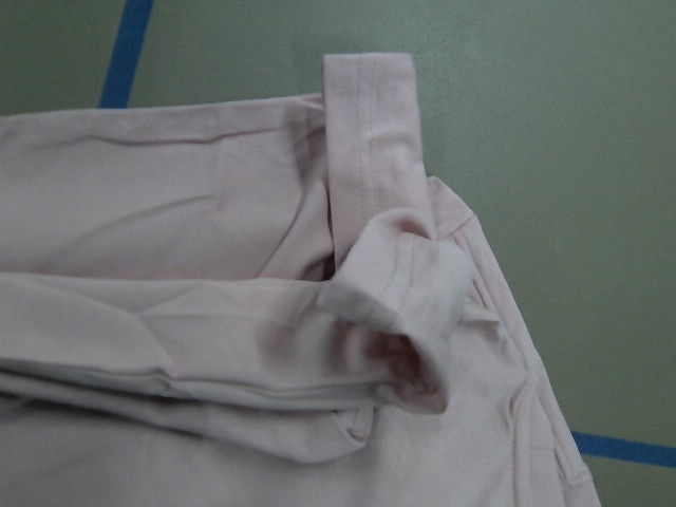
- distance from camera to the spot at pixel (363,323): 16cm.
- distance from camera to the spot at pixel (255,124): 20cm.
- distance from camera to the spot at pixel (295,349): 18cm.
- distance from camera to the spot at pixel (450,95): 23cm.
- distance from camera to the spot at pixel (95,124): 19cm.
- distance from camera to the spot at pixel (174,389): 17cm.
